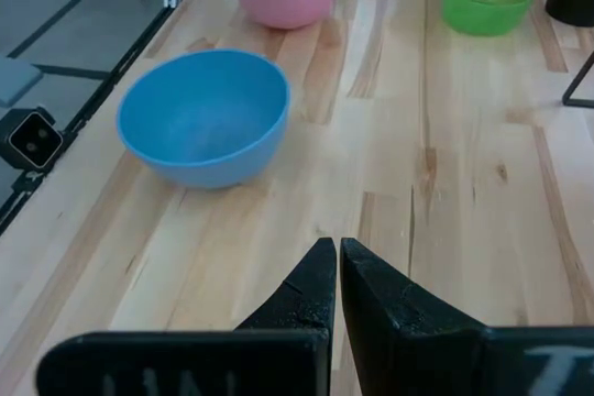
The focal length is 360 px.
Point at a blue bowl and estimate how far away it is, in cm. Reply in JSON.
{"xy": [202, 111], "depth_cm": 37.8}
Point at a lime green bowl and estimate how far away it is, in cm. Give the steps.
Position in the image: (476, 18)
Edge pixels: (443, 18), (521, 18)
Size in the image = 521 − 443 = 78 px
True size ≈ 9.6 cm
Distance from the camera = focal length × true size ÷ size in the image = 360 × 9.6 ÷ 78 = 44.3 cm
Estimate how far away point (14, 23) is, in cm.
227.3
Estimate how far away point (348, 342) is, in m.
0.258
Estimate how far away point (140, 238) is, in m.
0.315
